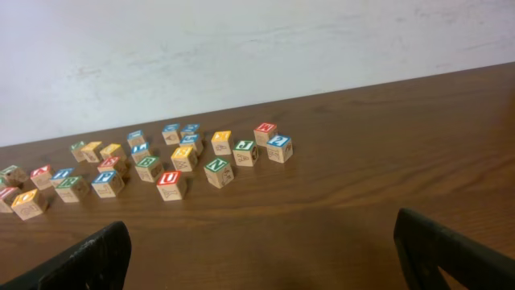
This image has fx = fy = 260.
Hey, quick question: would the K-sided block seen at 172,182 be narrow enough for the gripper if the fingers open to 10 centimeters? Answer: Yes
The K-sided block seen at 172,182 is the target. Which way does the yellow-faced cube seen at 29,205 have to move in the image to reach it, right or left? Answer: Right
